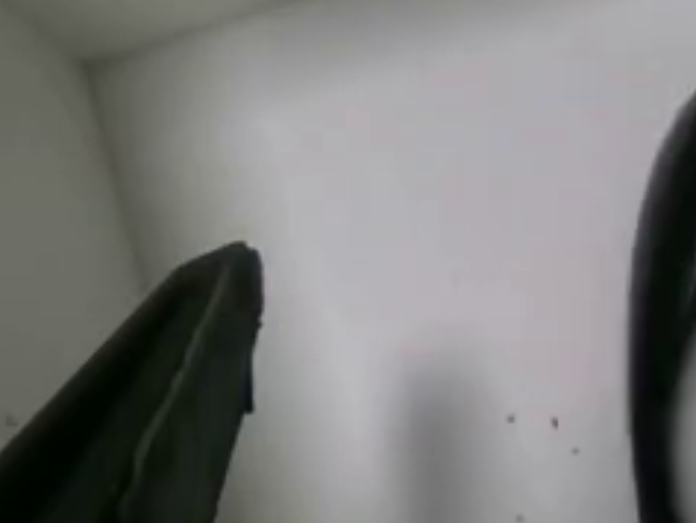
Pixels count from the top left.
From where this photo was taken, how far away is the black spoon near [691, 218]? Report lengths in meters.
Approximately 0.193 meters.
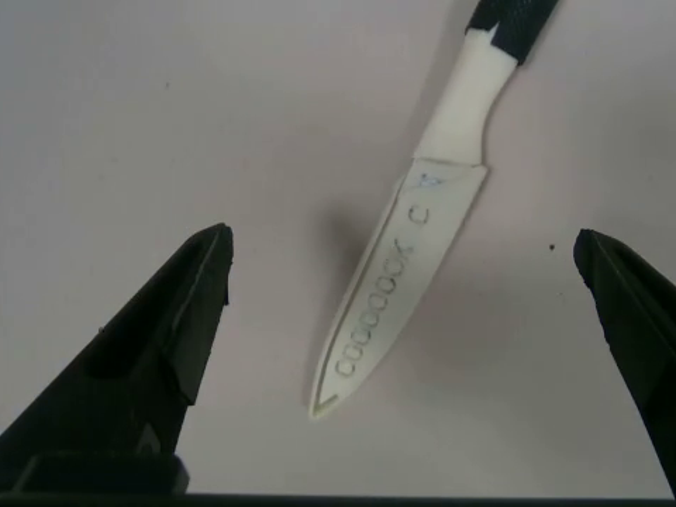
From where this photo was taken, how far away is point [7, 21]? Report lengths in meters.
Approximately 0.204 meters.
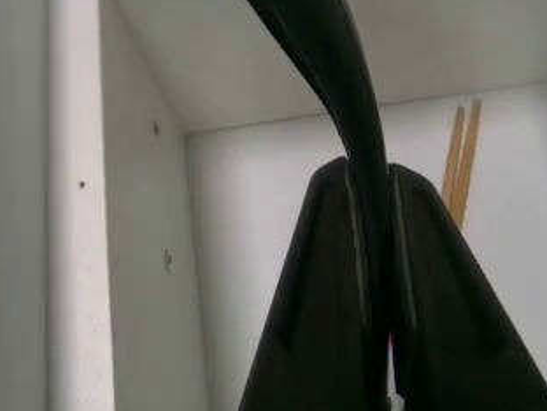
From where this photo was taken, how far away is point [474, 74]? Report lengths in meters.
Approximately 0.322 meters.
